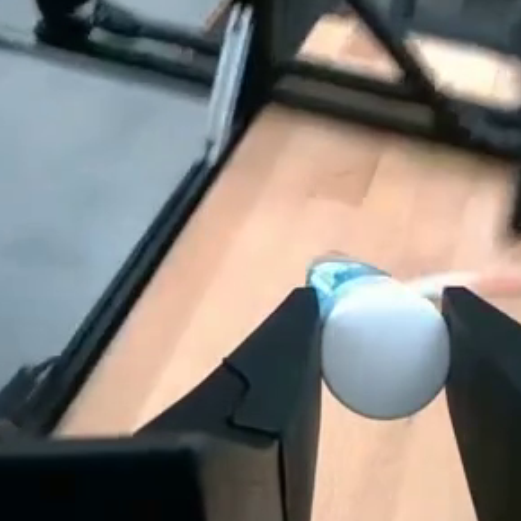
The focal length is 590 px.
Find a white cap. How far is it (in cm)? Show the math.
Pixel: (383, 329)
Edge pixels: (385, 281), (385, 417)
Size in pixels = 417 - 281 = 136 px
Physical size: about 2.3 cm
Depth = focal length * physical size / size in pixels = 590 * 2.3 / 136 = 10.0 cm
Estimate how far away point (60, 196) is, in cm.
163.0
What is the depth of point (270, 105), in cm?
64.1
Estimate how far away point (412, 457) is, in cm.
40.3
